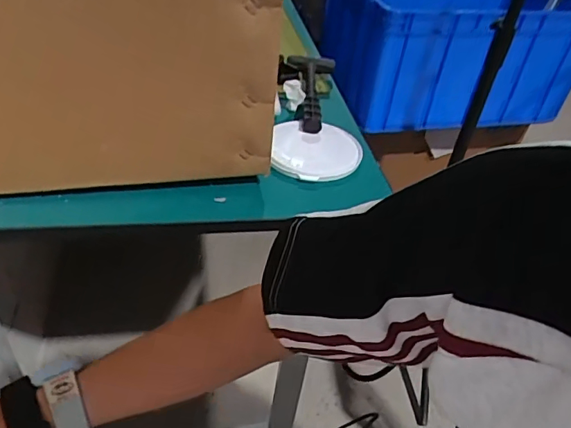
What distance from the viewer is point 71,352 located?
1250 millimetres

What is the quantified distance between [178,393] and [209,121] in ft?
0.85

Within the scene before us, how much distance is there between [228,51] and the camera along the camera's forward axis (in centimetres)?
55.0

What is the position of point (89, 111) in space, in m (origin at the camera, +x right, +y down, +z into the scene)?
(-0.191, -0.100, 0.485)

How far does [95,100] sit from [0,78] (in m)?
0.08

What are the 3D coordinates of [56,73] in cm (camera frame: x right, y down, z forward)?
(-20.8, -12.7, 45.2)

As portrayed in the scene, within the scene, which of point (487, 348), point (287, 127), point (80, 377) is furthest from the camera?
point (287, 127)

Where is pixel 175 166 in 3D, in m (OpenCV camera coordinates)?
(-0.119, -0.051, 0.539)

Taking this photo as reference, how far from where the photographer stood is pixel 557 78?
1.33 m

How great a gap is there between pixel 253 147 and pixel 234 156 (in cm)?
2.3

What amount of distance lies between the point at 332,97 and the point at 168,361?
52.3 cm

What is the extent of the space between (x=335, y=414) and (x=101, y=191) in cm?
84.2

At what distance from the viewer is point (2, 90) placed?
463 millimetres

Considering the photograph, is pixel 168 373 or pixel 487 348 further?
pixel 168 373

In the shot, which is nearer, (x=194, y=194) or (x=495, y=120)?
(x=194, y=194)

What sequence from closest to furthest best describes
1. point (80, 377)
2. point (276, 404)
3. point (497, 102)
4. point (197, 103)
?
point (80, 377) → point (197, 103) → point (276, 404) → point (497, 102)

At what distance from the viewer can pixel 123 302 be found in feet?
4.91

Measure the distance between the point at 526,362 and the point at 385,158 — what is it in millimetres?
1364

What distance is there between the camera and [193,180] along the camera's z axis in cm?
55.8

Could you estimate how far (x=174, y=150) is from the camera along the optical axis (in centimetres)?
52.5

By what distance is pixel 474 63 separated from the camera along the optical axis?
1.33 m

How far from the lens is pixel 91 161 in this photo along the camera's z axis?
52.1cm

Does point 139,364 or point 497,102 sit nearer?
point 139,364
